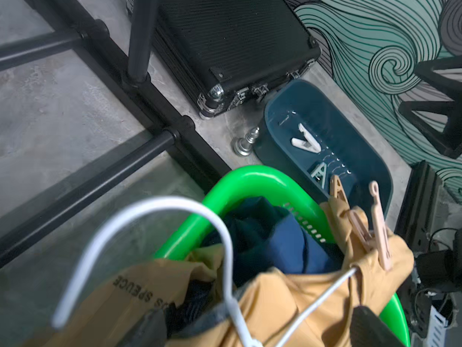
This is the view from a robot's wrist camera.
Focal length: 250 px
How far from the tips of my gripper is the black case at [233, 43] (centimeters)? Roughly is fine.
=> approx. 37 centimeters
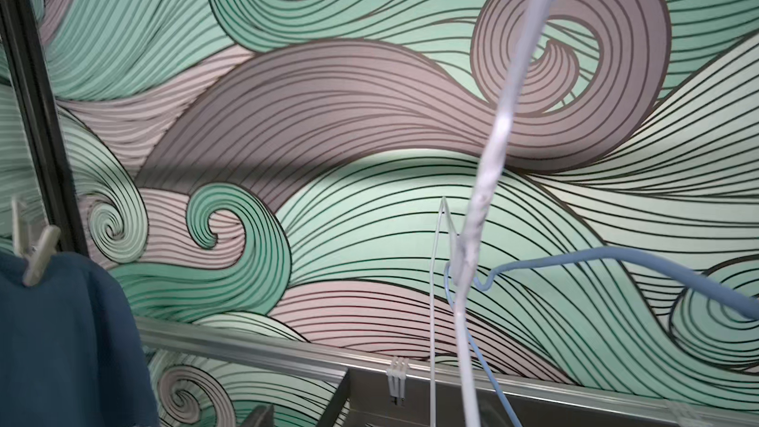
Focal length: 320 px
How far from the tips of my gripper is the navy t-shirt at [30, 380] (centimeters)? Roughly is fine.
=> approx. 39 centimeters
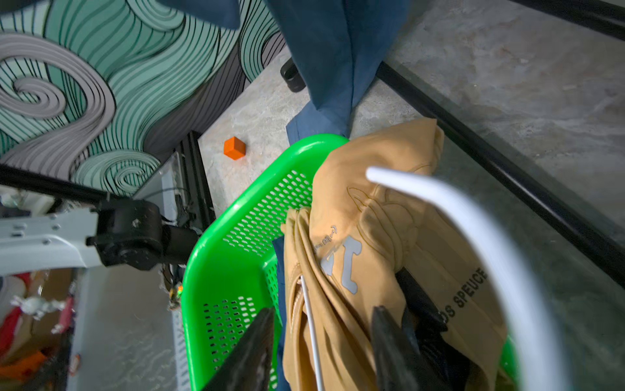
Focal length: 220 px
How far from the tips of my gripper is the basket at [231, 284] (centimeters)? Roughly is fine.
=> approx. 25 centimeters
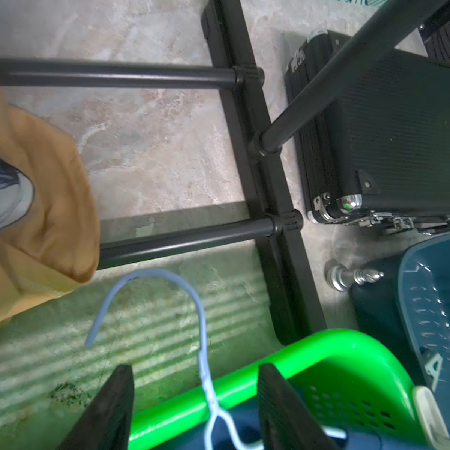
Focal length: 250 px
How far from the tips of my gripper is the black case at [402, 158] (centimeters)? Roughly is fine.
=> approx. 32 centimeters
